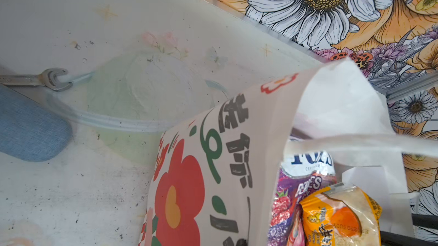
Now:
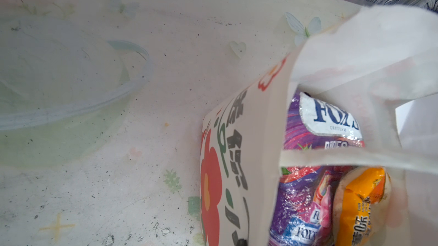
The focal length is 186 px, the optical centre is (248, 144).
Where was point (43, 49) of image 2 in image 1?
[164, 78]
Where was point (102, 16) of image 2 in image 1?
[204, 62]
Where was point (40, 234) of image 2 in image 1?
[137, 220]
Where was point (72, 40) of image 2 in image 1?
[182, 75]
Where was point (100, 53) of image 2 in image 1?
[199, 87]
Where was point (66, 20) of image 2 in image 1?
[181, 60]
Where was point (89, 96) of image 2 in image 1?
[188, 117]
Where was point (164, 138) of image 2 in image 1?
hidden
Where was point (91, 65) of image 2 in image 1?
[192, 95]
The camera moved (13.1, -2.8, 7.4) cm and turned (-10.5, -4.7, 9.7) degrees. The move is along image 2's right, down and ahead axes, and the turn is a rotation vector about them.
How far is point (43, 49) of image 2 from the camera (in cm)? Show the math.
Match in image 1: (164, 78)
Lens distortion: small, but non-square pixels can throw off triangulation
Estimated depth ≈ 25.2 cm
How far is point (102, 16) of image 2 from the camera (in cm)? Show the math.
Match in image 1: (204, 62)
Lens distortion: small, but non-square pixels can throw off triangulation
Estimated depth ≈ 28.4 cm
